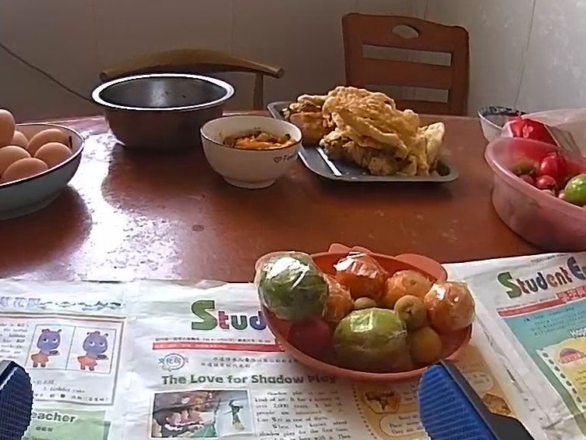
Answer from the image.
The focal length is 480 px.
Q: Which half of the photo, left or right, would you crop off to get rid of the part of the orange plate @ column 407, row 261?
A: Right.
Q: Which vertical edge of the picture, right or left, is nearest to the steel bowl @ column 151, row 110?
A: Left.
